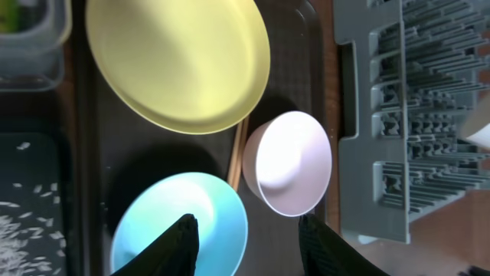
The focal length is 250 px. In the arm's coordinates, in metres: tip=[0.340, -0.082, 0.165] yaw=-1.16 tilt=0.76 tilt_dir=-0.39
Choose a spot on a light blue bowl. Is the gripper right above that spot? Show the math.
Light blue bowl: pixel (191, 192)
Going straight down, the gripper lands at: (156, 185)
Offset right in the image ≈ 0.046 m
Offset up in the image ≈ -0.016 m
Image right, in the arm's axes = (cos(yaw), sin(yaw)) = (cos(-1.16), sin(-1.16)) = (0.399, -0.917)
Image up, in the arm's axes = (-sin(yaw), cos(yaw)) = (0.917, 0.399)
Move = offset right × image right + offset up × image up = 0.046 × (0.399, -0.917) + (-0.016) × (0.917, 0.399) = (0.004, -0.049) m
Target = tip + move = (0.340, -0.082) + (0.004, -0.049) = (0.344, -0.131) m
Distance to move = √(0.004² + (-0.049)²) = 0.049 m
Lined up (within 0.02 m)? 0.049 ≥ 0.02, so no
